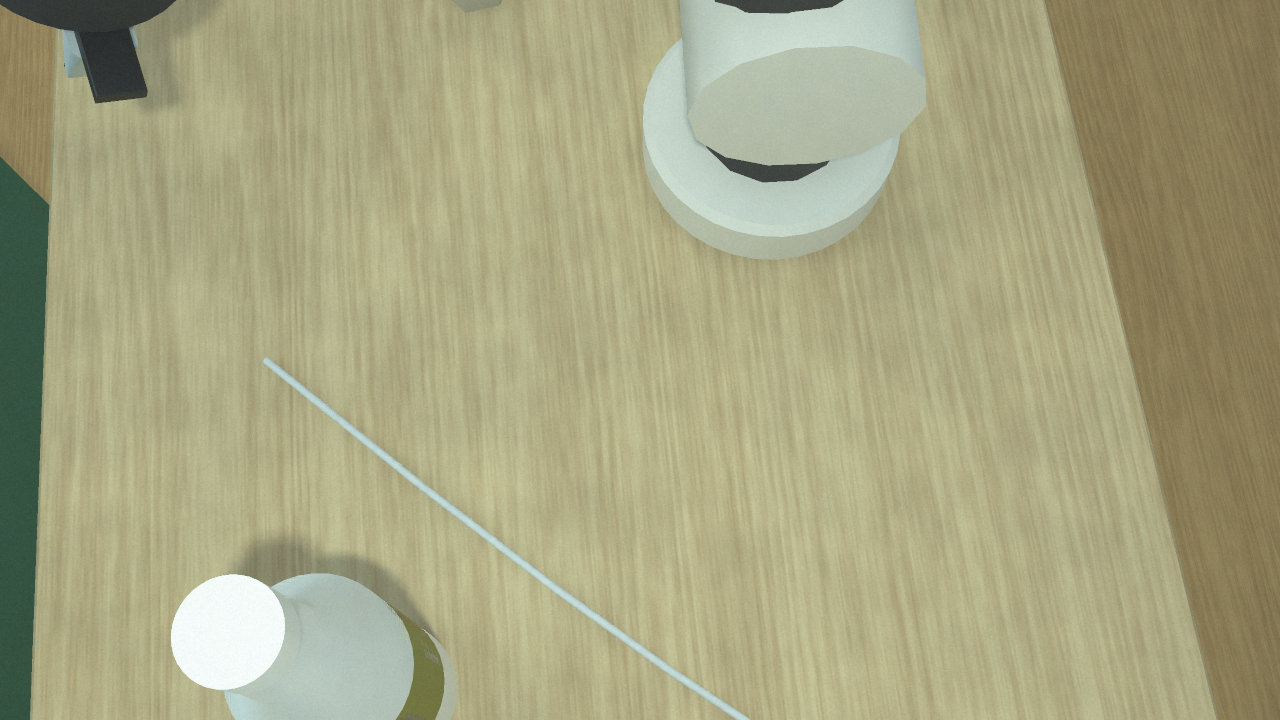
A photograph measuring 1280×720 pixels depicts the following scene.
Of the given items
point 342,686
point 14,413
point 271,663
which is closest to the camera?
point 271,663

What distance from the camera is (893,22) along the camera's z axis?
0.475m

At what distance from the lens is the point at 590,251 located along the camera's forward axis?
0.625 m

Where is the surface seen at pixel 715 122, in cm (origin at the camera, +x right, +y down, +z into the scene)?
(3.0, -9.4, 51.0)

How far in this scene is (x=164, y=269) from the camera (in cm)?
62.2

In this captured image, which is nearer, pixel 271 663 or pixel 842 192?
pixel 271 663

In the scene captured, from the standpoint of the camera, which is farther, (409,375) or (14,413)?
(14,413)

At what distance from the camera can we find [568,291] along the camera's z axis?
618 millimetres

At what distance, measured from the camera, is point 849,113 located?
0.509 m

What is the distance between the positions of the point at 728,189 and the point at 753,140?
72mm

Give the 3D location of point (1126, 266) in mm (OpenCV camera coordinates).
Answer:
(514, -99, 1360)

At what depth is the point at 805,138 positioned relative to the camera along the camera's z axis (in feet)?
1.728

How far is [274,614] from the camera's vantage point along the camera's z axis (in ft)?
1.121

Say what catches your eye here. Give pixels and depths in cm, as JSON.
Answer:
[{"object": "bottle", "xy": [311, 651], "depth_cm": 36.9}]

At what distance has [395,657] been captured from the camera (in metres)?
0.425

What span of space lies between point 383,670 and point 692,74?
0.249 meters

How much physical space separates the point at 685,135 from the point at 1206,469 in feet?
2.963

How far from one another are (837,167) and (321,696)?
13.43 inches
